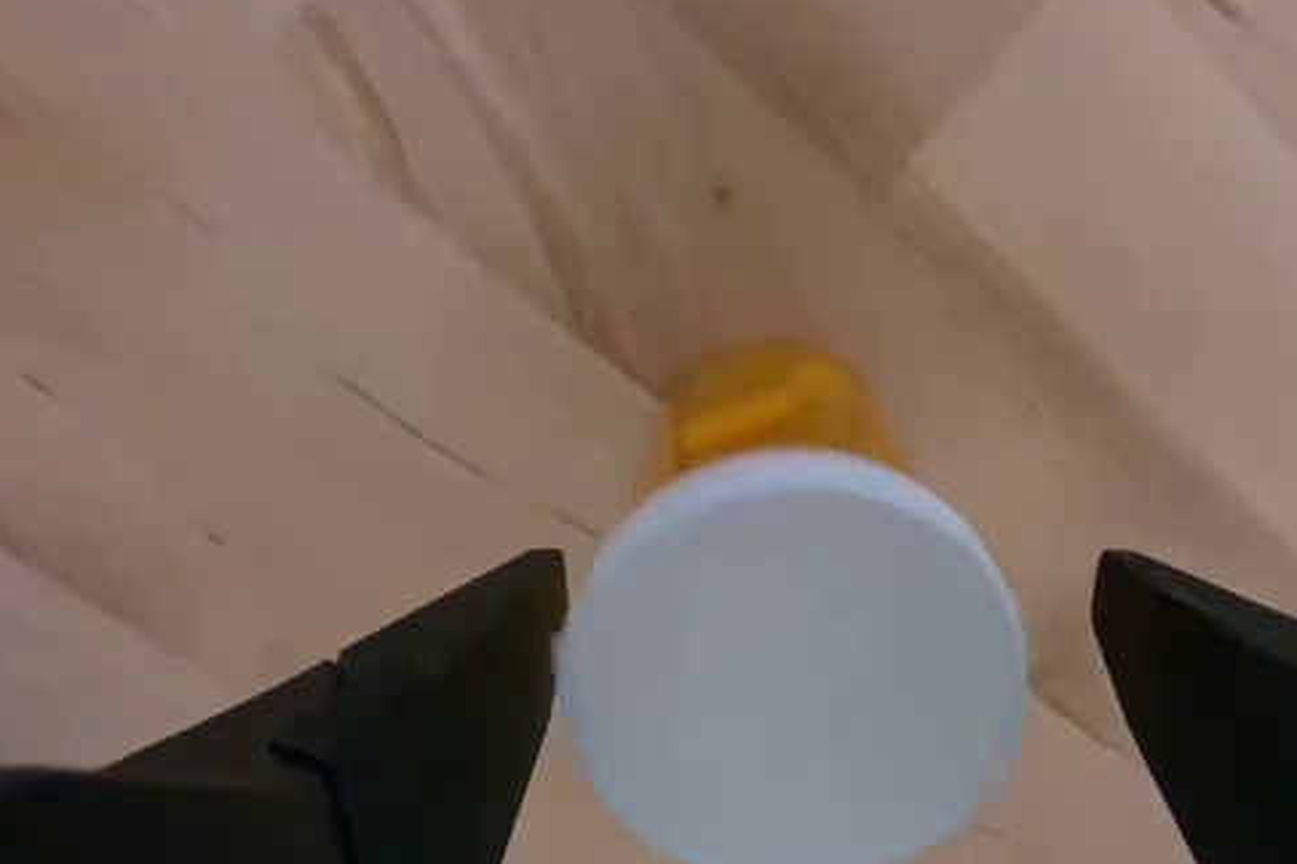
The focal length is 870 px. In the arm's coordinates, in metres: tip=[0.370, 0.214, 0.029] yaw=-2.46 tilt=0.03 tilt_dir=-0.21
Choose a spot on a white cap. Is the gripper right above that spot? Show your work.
White cap: pixel (792, 664)
Spot straight below the gripper: (843, 581)
Gap right in the picture ≈ -0.007 m
Gap up in the picture ≈ 0.008 m (as if seen from straight overhead; perspective puts the point's pixel below the landing spot)
Picture right, in the arm's axes = (cos(yaw), sin(yaw)) = (cos(-2.46), sin(-2.46)) = (-0.777, -0.630)
Picture up, in the arm's axes = (-sin(yaw), cos(yaw)) = (0.630, -0.777)
Move = gap right × picture right + gap up × picture up = -0.007 × (-0.777, -0.630) + 0.008 × (0.630, -0.777) = (0.010, -0.002) m
Goal = tip + move = (0.370, 0.214) + (0.010, -0.002) = (0.380, 0.212) m
Length of the move = √(0.010² + (-0.002)²) = 0.010 m
Lined up (within 0.02 m)? 0.010 < 0.02, so yes
